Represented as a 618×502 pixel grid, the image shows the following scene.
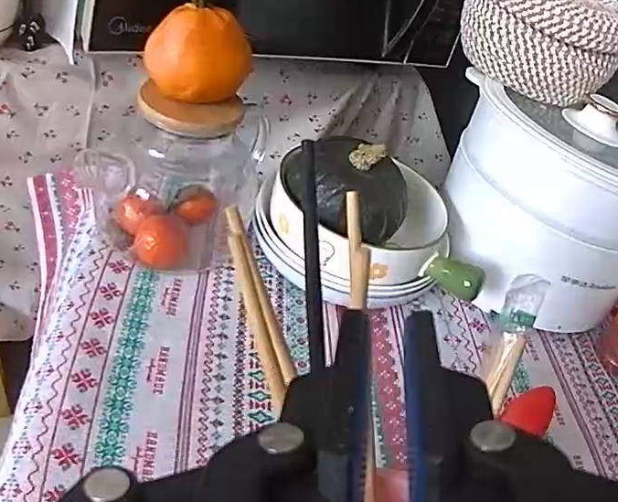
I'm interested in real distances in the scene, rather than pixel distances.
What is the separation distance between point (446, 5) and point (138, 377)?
51.2 centimetres

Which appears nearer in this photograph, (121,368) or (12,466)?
(12,466)

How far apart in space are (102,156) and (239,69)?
123 millimetres

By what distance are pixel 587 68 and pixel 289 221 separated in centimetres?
28.6

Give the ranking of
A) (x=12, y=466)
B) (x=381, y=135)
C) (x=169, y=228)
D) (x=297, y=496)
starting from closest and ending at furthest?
(x=297, y=496) → (x=12, y=466) → (x=169, y=228) → (x=381, y=135)

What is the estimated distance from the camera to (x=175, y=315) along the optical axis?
405 millimetres

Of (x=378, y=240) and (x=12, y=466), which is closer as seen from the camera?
(x=12, y=466)

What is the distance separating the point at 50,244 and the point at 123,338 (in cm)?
19.7

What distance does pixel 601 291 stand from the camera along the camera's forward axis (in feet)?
1.466

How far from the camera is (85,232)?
0.450m

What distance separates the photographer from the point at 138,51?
0.457 metres

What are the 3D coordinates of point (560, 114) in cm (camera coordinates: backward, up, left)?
(-46.4, 12.2, -22.8)

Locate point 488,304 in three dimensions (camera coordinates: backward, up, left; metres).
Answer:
(-0.490, -0.051, -0.161)

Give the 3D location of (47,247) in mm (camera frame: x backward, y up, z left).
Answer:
(-511, -2, 257)

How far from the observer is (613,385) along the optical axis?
45.4 centimetres

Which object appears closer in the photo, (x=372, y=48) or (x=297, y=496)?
(x=297, y=496)

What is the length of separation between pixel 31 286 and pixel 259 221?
0.316 meters

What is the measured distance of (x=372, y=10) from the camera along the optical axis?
0.570 meters

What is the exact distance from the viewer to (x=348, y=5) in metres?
0.552

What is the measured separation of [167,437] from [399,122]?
1.786 ft

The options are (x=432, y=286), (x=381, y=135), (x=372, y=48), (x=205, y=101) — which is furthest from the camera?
(x=381, y=135)

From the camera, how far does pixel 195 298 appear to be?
42.4 cm

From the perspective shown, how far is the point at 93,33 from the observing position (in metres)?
0.420
